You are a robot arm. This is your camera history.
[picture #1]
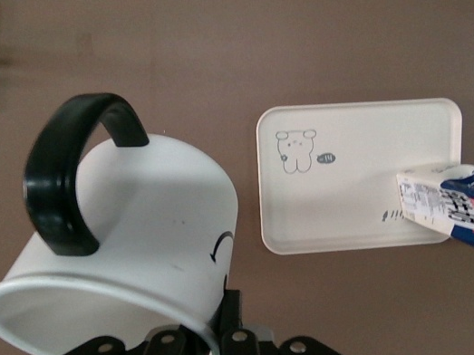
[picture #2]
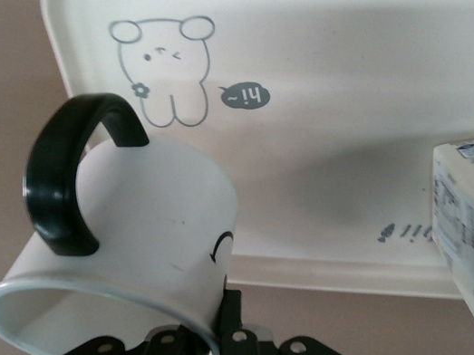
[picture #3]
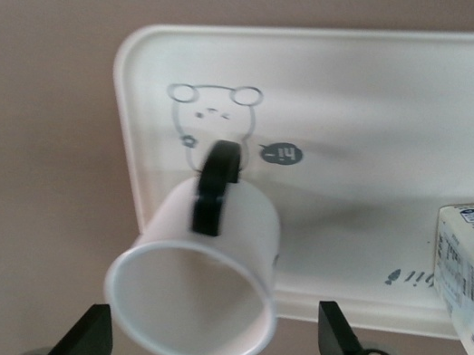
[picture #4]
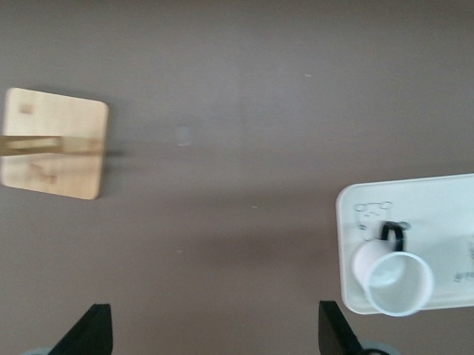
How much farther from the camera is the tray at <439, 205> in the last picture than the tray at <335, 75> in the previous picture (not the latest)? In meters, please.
0.357 m
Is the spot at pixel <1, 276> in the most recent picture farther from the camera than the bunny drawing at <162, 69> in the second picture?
Yep
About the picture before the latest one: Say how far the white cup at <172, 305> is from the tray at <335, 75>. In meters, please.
About 0.179 m
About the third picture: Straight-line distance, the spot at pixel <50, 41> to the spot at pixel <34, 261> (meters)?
About 0.206 m
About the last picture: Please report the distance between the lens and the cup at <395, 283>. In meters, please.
About 0.580 m
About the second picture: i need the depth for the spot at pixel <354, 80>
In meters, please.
About 0.188 m
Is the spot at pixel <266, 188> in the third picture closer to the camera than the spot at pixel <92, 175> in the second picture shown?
Nope
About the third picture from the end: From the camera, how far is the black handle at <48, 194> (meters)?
About 0.100 m
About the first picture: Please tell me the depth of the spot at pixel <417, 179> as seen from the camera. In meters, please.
About 0.478 m
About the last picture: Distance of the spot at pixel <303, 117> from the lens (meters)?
About 0.557 m
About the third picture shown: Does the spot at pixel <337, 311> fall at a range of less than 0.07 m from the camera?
Nope
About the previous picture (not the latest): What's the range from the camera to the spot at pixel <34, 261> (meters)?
About 0.327 m
